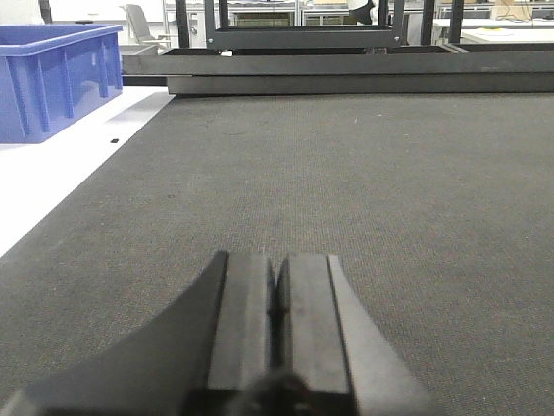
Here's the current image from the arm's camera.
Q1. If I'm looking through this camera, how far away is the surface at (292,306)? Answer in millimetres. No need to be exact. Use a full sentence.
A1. The estimated depth of the surface at (292,306) from the camera is 92 mm.

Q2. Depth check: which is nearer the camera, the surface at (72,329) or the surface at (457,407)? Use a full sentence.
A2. The nearer to the camera, of the surface at (72,329) and the surface at (457,407), is the surface at (457,407).

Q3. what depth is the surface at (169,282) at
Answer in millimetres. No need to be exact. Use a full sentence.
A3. The estimated depth of the surface at (169,282) from the camera is 375 mm.

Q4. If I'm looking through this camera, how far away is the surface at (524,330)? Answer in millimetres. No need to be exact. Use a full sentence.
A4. The camera is separated from the surface at (524,330) by 321 mm.

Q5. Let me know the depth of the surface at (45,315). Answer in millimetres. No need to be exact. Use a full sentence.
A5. From the lens, the surface at (45,315) is about 341 mm away.

